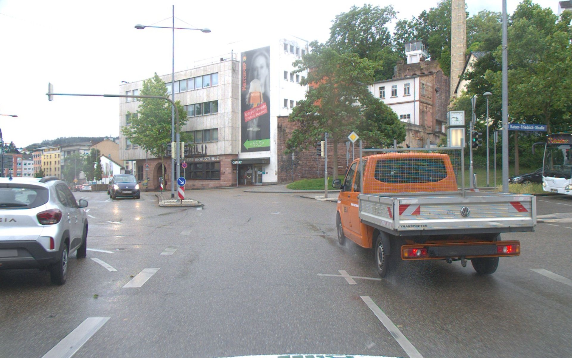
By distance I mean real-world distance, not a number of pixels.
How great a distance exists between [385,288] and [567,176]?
59.9 feet

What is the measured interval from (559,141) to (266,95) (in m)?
38.5

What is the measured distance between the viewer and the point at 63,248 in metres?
6.67

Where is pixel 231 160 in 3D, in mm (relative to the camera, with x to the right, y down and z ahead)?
(-7116, -1739, 58140)

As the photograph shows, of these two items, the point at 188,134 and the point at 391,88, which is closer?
the point at 188,134

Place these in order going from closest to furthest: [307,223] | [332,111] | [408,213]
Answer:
[408,213]
[307,223]
[332,111]

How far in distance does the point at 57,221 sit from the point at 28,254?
689mm

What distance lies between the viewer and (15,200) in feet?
20.2

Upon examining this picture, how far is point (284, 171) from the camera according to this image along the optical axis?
54653 millimetres

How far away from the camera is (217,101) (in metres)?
61.6

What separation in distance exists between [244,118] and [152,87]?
39.5 feet

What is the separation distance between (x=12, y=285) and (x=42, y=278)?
0.34 meters

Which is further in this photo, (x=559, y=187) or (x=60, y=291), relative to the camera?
(x=559, y=187)

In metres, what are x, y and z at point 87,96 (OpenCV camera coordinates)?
(-10.96, -4.09, 25.99)

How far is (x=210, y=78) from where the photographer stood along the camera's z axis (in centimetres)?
6076

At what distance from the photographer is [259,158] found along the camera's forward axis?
182 feet

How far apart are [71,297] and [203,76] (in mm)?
57574

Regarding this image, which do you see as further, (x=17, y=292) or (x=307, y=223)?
(x=307, y=223)

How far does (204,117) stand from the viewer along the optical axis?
6121 centimetres

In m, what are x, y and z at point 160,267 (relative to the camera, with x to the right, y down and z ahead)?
(-2.21, 1.48, 8.13)

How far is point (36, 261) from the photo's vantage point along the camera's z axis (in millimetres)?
6134

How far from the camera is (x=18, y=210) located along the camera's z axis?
5829mm

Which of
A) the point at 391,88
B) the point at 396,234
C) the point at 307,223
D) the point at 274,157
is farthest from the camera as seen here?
the point at 391,88
